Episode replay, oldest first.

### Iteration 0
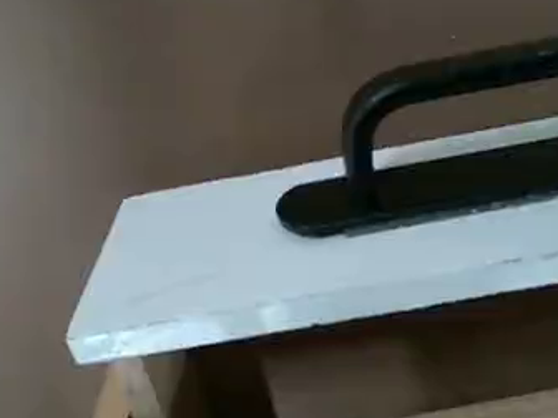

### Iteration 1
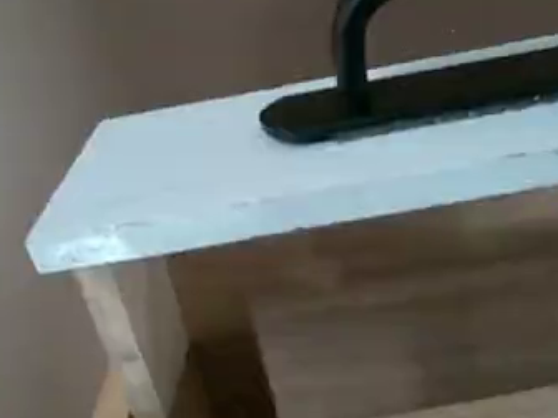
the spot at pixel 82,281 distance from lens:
6.4 in.
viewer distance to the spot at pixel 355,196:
4.8 in.
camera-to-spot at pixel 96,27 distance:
12.3 in.
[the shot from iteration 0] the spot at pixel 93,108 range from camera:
12.8 in.
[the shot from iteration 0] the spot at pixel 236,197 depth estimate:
7.7 in.
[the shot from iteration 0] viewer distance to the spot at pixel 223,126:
13.0 in.
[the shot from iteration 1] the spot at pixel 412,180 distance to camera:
5.2 in.
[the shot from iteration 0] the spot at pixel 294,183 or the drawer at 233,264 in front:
The drawer at 233,264.
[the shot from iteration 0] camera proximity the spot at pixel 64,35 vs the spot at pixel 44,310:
The spot at pixel 64,35.
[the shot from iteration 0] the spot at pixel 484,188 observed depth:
6.6 in.
